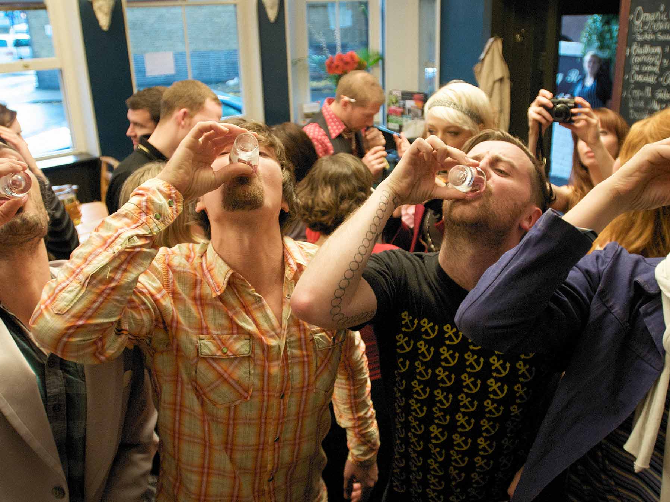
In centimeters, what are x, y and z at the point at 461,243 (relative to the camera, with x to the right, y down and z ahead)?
(29, -2, 138)

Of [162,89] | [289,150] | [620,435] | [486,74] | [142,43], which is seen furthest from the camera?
[142,43]

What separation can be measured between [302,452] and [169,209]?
645 mm

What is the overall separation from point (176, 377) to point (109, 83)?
15.9ft

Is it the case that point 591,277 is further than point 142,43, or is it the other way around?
point 142,43

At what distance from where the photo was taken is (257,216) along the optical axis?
143cm

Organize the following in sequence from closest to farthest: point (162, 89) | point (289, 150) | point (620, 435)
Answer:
point (620, 435), point (289, 150), point (162, 89)

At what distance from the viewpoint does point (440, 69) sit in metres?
6.19

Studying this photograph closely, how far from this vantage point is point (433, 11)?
6.32 m

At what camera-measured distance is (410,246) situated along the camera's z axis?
2689 millimetres

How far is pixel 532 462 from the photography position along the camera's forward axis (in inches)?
48.2

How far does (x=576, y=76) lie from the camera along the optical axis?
21.0 ft

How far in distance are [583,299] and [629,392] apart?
0.67 ft

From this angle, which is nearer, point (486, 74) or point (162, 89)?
point (162, 89)

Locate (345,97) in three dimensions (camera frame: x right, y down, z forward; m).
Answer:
(0.06, -0.84, 3.34)

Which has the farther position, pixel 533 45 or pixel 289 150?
pixel 533 45

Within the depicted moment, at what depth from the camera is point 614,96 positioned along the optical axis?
371cm

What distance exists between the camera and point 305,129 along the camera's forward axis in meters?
3.50

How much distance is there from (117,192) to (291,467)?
71.2 inches

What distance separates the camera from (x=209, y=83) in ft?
20.9

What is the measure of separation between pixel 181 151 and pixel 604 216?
2.86ft

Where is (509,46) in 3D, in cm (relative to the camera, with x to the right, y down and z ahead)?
(149, -175, 522)

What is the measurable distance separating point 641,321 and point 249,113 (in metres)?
5.82
